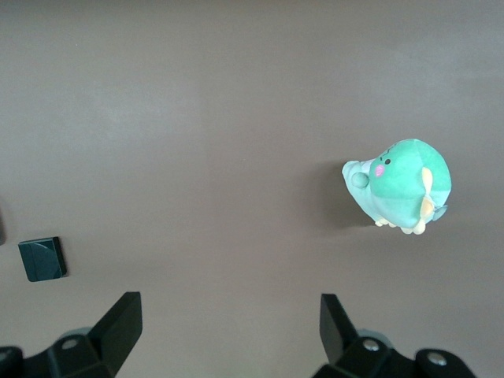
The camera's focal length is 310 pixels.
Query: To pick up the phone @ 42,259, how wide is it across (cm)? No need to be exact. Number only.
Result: 8
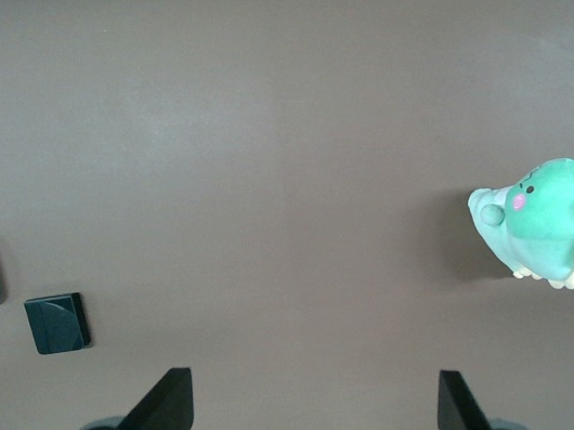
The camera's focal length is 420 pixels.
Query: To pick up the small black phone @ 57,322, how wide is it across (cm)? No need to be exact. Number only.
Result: 8
